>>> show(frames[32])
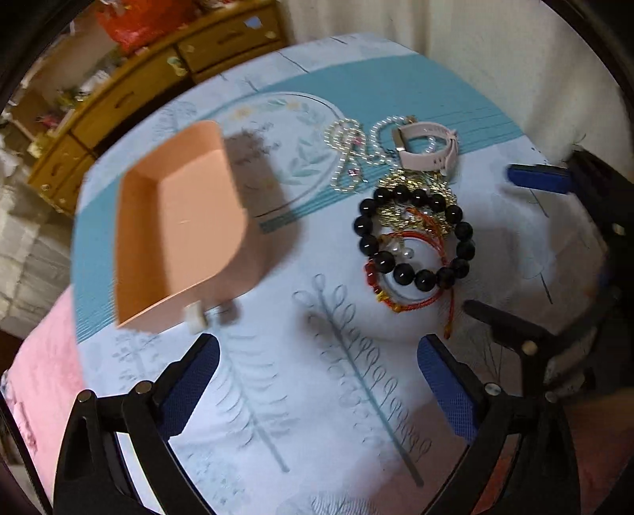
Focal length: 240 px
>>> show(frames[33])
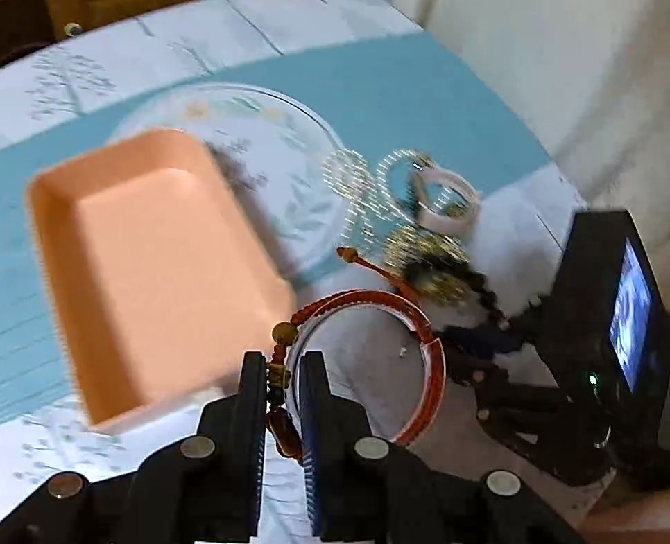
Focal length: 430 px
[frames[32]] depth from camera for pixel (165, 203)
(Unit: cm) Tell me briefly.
Around 22.2 cm.
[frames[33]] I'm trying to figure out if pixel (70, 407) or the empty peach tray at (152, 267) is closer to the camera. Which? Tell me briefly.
pixel (70, 407)
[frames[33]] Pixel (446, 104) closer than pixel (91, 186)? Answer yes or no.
no
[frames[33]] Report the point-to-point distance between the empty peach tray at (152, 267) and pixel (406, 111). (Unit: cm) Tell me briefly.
roughly 28.3 cm
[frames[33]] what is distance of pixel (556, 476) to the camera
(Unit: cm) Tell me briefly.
It's roughly 18.2 cm from the lens.
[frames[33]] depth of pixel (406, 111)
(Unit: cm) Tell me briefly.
About 40.0 cm.
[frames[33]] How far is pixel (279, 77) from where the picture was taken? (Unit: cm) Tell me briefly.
About 38.0 cm.
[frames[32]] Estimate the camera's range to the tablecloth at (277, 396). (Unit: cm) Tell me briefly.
15.7 cm.
